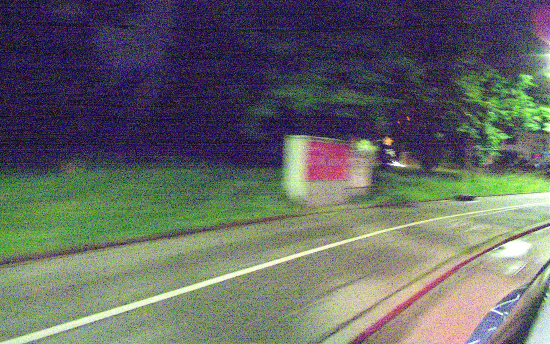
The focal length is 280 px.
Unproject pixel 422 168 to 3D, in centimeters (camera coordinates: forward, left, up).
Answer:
(2029, -1079, 1)

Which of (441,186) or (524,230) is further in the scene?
(441,186)

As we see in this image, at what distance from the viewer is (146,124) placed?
48.8ft

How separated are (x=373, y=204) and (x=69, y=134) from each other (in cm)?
1293

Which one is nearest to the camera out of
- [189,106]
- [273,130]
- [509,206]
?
[509,206]

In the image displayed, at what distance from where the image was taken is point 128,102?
42238 millimetres

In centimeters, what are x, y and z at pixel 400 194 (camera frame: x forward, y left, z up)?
(1027, -465, -91)

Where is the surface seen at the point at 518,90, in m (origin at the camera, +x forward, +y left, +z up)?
(19.04, -16.57, 5.01)

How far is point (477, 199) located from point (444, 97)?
230 inches

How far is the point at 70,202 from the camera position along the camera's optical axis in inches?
192

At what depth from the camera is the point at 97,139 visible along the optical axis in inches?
558

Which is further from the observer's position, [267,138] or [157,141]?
[267,138]

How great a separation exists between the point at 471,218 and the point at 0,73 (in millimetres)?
12148

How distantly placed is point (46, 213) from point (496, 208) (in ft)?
39.0

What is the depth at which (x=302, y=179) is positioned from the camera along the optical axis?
7.71 m

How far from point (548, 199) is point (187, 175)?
598 inches

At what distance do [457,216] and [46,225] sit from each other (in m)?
9.18

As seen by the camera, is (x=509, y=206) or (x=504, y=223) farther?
(x=509, y=206)

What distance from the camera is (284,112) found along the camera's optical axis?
14.3 meters

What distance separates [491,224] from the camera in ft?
23.0

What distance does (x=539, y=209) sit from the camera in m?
9.71

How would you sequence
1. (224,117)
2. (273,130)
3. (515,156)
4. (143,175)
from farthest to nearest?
(515,156) → (273,130) → (224,117) → (143,175)

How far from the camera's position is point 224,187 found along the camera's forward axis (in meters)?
6.99
